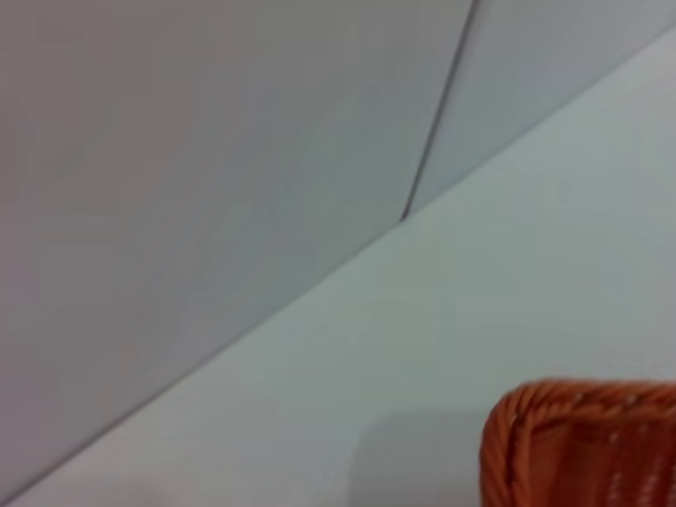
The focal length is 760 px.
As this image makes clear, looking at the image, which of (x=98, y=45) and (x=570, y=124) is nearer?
(x=98, y=45)

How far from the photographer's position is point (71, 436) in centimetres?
30.4

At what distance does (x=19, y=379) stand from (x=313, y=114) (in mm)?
132

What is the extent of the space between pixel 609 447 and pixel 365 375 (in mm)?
117

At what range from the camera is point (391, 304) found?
1.274ft

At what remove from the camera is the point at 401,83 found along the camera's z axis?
30.6 centimetres

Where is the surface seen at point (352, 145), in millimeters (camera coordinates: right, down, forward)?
(6, -44, 311)

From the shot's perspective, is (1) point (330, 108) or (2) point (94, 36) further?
(1) point (330, 108)

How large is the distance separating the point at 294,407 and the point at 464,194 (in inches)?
6.81

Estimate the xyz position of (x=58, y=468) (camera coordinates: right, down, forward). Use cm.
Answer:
(-11.4, 8.8, 31.2)

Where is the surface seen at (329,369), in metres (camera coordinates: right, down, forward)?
(-0.004, 0.055, 0.359)

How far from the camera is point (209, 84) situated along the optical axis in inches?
8.55

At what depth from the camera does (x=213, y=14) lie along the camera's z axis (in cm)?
19.9

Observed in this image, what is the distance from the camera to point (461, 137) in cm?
40.2

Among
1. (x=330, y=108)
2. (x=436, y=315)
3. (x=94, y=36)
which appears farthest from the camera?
(x=436, y=315)

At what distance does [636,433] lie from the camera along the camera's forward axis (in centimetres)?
28.1

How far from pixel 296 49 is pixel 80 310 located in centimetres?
10.8

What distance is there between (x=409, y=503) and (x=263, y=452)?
0.217 feet

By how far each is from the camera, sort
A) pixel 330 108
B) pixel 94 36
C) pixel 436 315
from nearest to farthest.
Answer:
pixel 94 36 → pixel 330 108 → pixel 436 315

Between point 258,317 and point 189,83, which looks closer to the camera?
point 189,83

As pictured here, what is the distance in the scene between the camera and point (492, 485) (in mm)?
234

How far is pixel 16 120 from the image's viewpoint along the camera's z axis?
0.18 m

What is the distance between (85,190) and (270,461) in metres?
0.16
